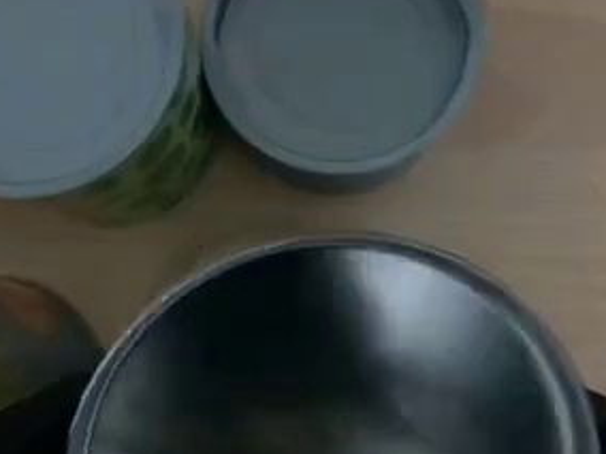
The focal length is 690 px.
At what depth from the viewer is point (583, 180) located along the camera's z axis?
0.630 ft

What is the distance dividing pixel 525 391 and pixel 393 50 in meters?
0.106

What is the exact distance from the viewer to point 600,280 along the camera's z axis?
0.189 meters

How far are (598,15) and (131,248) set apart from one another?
143 mm

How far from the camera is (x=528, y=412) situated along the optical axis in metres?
0.083

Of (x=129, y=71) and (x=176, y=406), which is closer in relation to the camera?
(x=176, y=406)

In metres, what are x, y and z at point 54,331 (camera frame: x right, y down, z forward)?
(-0.059, 0.025, 0.158)

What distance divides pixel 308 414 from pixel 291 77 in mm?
103

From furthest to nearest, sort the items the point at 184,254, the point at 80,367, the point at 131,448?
the point at 184,254 → the point at 80,367 → the point at 131,448

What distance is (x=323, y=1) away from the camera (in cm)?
17.0

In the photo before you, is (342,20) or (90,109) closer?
(90,109)

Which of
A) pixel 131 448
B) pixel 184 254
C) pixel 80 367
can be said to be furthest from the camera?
pixel 184 254

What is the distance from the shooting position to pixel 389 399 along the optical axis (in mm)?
84

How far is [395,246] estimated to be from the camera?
0.284 feet

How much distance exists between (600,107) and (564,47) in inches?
0.75

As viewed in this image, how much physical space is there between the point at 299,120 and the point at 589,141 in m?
0.082

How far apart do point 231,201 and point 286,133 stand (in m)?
0.032

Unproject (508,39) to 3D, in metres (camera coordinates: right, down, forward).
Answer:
(0.056, -0.051, 0.197)

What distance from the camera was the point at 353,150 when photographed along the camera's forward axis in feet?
0.551

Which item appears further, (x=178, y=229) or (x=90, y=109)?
(x=178, y=229)

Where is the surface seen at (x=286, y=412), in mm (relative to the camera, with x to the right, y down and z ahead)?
(-2, 23, 83)

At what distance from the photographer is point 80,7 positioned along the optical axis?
0.467ft

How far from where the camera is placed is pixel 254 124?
16.9 centimetres
